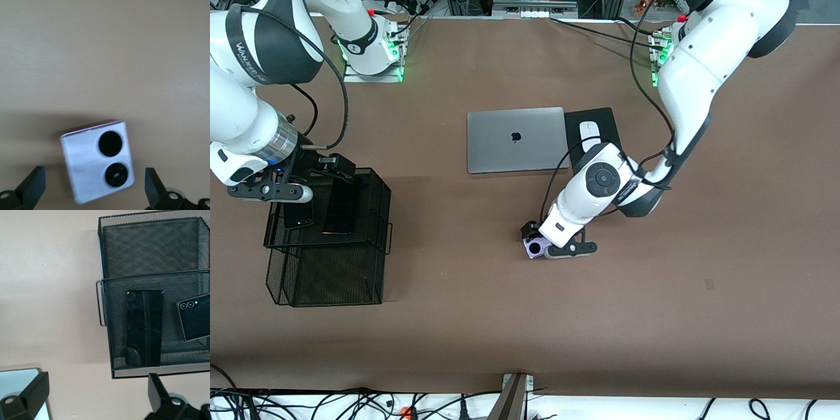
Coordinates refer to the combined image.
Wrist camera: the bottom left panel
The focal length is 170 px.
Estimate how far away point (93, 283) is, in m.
0.457
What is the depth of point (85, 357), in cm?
49.8
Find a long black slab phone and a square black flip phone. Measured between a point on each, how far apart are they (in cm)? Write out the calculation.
Long black slab phone: at (145, 328), depth ≈ 33.2 cm
Square black flip phone: at (199, 317), depth ≈ 32.6 cm
Offset in the image plane ≈ 10.6 cm
Depth offset = 33.2 − 32.6 = 0.6 cm
Straight-line distance = √(offset in the image plane² + depth offset²) = √(10.6² + 0.6²) = 10.6 cm
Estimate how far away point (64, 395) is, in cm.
52.5
